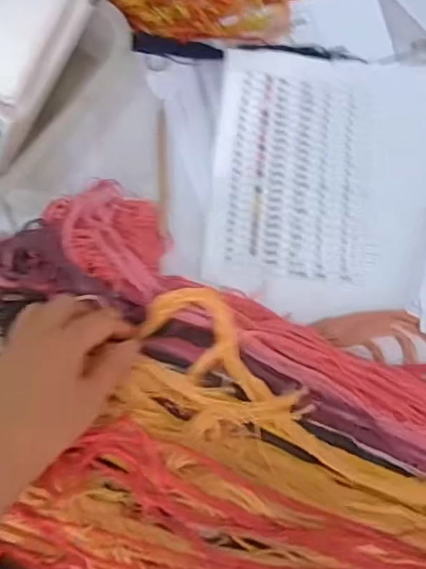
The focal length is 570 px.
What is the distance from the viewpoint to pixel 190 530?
446 millimetres

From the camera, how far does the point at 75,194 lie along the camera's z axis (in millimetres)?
498

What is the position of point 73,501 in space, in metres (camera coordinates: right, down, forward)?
(-0.098, 0.151, 0.430)

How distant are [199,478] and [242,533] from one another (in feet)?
0.17

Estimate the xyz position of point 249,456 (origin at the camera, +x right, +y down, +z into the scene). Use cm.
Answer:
(2.9, 13.0, 45.6)

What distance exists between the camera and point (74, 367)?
1.351 feet

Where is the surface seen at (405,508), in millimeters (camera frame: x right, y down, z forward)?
(148, 169, 453)

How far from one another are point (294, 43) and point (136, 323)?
11.87 inches

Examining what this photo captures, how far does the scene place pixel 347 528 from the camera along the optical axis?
0.45m

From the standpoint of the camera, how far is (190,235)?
507 mm

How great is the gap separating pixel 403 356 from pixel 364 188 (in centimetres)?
15.1

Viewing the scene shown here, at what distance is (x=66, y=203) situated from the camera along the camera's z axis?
1.618 feet

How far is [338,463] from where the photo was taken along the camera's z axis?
1.506 ft

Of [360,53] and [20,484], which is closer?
[20,484]

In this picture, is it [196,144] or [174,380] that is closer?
[174,380]

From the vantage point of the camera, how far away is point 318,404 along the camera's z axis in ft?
1.52

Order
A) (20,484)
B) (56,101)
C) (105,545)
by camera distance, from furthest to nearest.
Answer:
(56,101)
(105,545)
(20,484)

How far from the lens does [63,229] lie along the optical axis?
47.6cm

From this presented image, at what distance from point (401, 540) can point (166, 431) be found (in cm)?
19.6

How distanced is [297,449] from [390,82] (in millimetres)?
335

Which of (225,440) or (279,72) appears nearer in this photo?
(225,440)

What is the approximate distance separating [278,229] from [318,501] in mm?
220

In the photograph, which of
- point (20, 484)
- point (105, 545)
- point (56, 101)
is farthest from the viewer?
point (56, 101)
